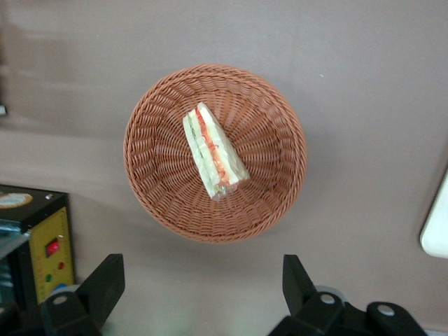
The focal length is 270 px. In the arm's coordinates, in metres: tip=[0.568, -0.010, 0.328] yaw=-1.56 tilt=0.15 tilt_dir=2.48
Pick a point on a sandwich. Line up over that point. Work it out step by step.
Sandwich: at (222, 171)
Where the gripper would land: (230, 166)
Error right in the picture ~ -0.010 m
Error up in the picture ~ -0.007 m
Picture right, in the arm's axes = (cos(yaw), sin(yaw)) = (cos(-1.56), sin(-1.56)) = (0.011, -1.000)
Picture up, in the arm's axes = (-sin(yaw), cos(yaw)) = (1.000, 0.011)
Move = error right * picture right + error up * picture up = -0.010 * (0.011, -1.000) + (-0.007) * (1.000, 0.011) = (-0.007, 0.010) m
Target = tip + move = (0.568, -0.010) + (-0.007, 0.010) = (0.561, 0.000) m
Length of the move = sqrt((-0.007)**2 + 0.010**2) = 0.012 m
Lined up before moving (within 0.02 m)? 0.012 < 0.02, so yes
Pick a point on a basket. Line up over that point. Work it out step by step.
Basket: at (255, 115)
Where the gripper would land: (230, 166)
Error right in the picture ~ 0.034 m
Error up in the picture ~ 0.058 m
Picture right, in the arm's axes = (cos(yaw), sin(yaw)) = (cos(-1.56), sin(-1.56)) = (0.011, -1.000)
Picture up, in the arm's axes = (-sin(yaw), cos(yaw)) = (1.000, 0.011)
Move = error right * picture right + error up * picture up = 0.034 * (0.011, -1.000) + 0.058 * (1.000, 0.011) = (0.058, -0.033) m
Target = tip + move = (0.568, -0.010) + (0.058, -0.033) = (0.626, -0.043) m
Length of the move = sqrt(0.058**2 + (-0.033)**2) = 0.067 m
Lined up before moving (within 0.02 m)? 0.067 >= 0.02, so no
